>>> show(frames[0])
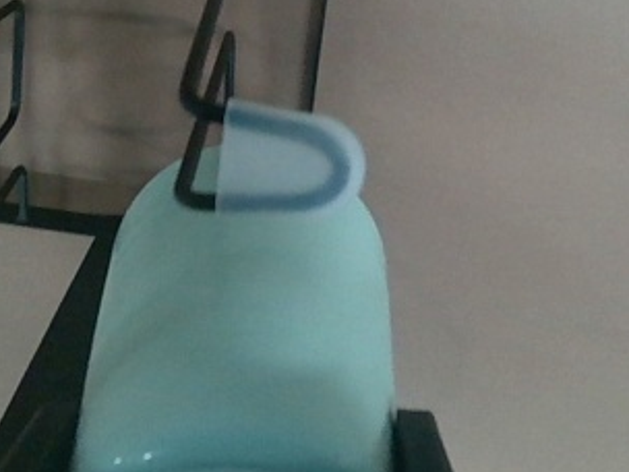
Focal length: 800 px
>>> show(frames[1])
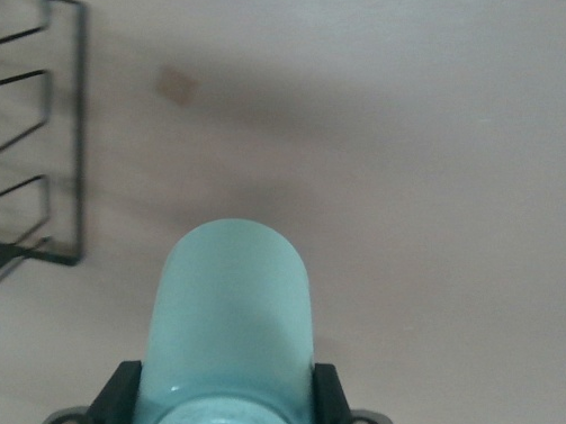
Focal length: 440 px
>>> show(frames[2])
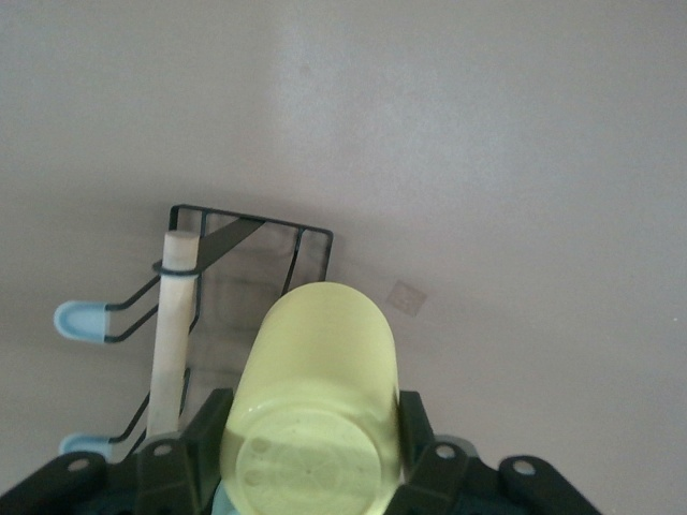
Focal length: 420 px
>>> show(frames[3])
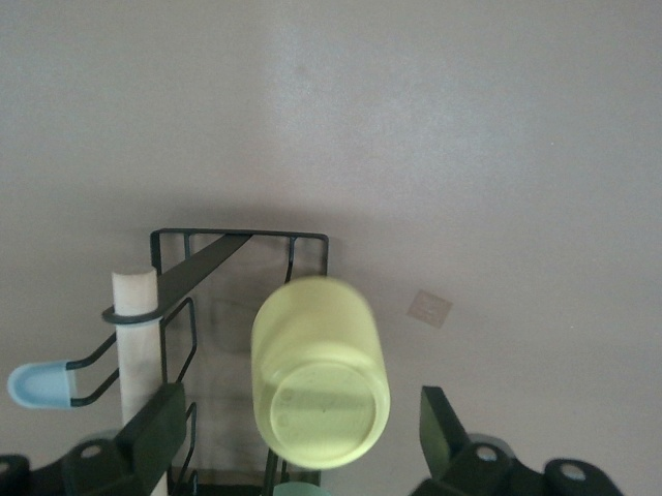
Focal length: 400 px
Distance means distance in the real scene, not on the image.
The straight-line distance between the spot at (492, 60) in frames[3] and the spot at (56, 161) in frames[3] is 32.6 cm.
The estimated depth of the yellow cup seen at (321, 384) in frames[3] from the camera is 15.7 cm.
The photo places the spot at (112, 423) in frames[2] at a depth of 38.2 cm.
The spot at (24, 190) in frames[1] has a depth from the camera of 37.9 cm.
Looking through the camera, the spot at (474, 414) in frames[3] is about 33.3 cm away.
